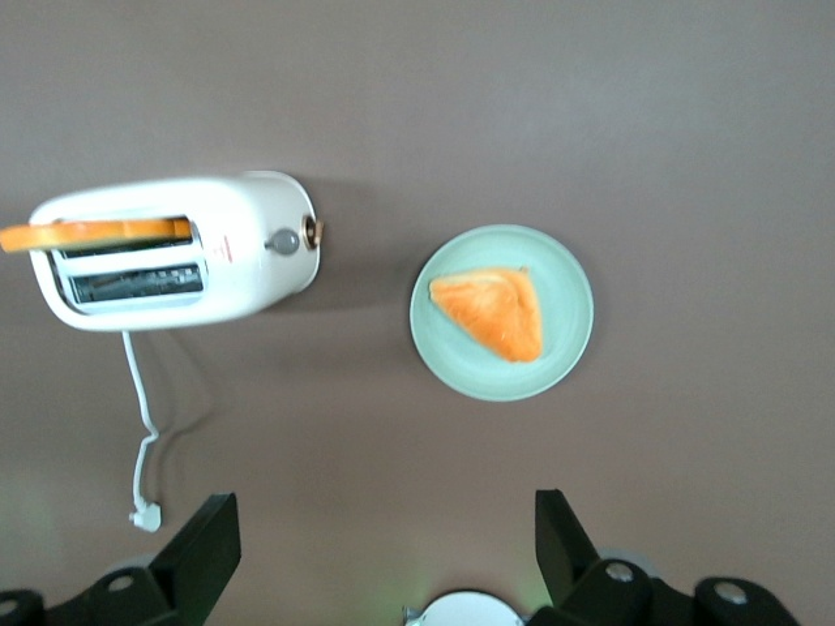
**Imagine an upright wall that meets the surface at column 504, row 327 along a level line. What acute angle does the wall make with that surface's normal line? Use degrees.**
20°

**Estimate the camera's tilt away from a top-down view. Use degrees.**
16°

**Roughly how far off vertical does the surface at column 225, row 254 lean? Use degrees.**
89°

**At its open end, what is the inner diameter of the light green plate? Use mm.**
185 millimetres

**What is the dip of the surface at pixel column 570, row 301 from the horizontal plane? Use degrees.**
13°

